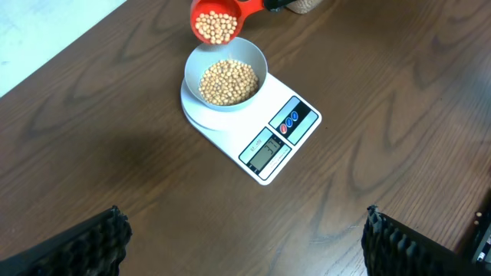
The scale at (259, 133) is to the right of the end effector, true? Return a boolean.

true

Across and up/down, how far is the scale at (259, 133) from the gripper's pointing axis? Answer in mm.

To center the scale at (259, 133) on the tool axis, the gripper moves 20 mm right and 96 mm down.

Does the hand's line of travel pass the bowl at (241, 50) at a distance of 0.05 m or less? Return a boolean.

true

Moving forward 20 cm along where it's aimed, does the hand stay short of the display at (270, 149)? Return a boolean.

true

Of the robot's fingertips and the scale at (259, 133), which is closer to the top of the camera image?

The scale at (259, 133) is closer to the top edge than the robot's fingertips.

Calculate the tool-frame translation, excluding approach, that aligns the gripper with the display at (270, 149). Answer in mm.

Move the gripper 37 mm right and 116 mm down.

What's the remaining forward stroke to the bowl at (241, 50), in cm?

Around 34.5 cm forward.

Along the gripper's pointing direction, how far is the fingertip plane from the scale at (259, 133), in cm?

28.8 cm more.

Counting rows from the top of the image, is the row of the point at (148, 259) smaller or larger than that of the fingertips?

The row number is larger for the point at (148, 259).

